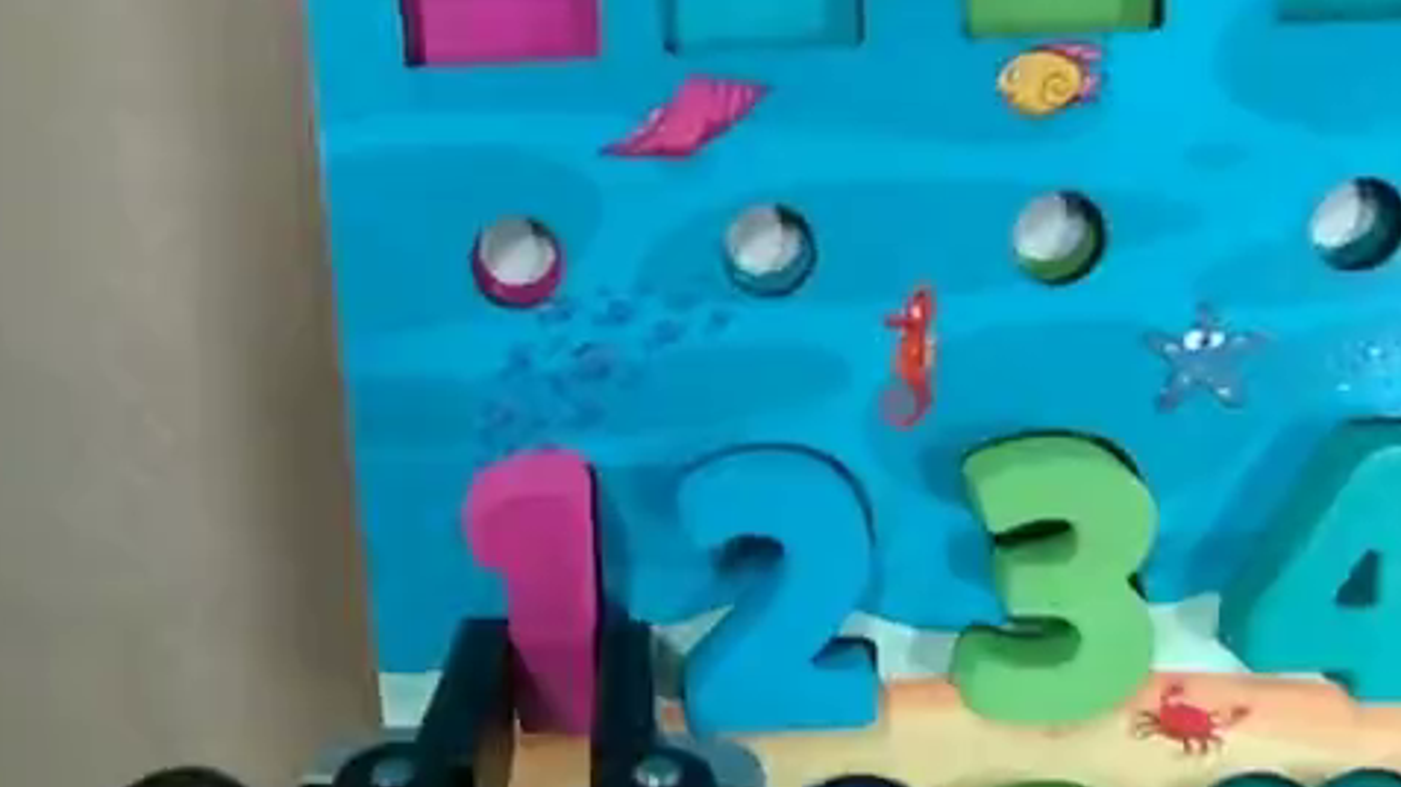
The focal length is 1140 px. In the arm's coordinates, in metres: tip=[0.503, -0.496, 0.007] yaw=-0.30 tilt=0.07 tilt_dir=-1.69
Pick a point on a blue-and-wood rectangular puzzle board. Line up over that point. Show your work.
Blue-and-wood rectangular puzzle board: at (997, 215)
Where the gripper would land: (558, 682)
Offset right in the image ≈ 0.057 m
Offset up in the image ≈ 0.064 m
Image right, in the arm's axes = (cos(yaw), sin(yaw)) = (cos(-0.30), sin(-0.30)) = (0.955, -0.296)
Image up, in the arm's axes = (-sin(yaw), cos(yaw)) = (0.296, 0.955)
Move = offset right · image right + offset up · image up = 0.057 · (0.955, -0.296) + 0.064 · (0.296, 0.955) = (0.073, 0.044) m
Target = tip + move = (0.503, -0.496) + (0.073, 0.044) = (0.576, -0.452) m
Distance to move = √(0.073² + 0.044²) = 0.085 m
Lined up to begin with (within 0.02 m)? 0.085 ≥ 0.02, so no
